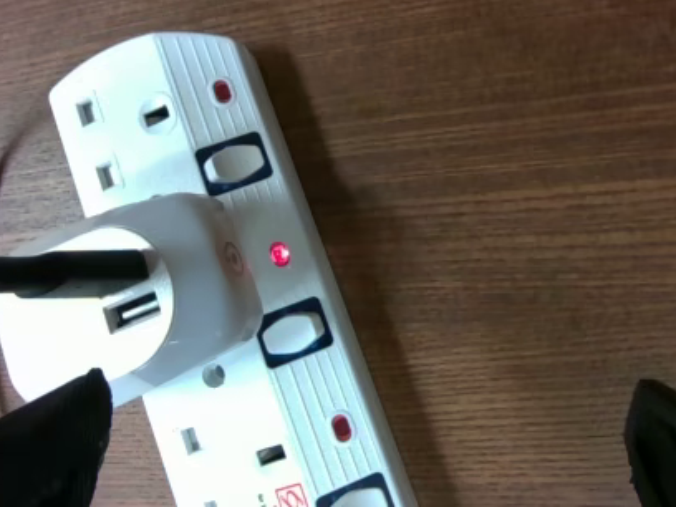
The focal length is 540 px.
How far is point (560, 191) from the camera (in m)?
0.165
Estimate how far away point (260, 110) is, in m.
0.173
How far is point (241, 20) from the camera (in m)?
0.190
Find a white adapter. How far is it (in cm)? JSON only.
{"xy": [144, 332], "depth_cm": 12.7}
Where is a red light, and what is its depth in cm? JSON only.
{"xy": [280, 251], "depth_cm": 16.5}
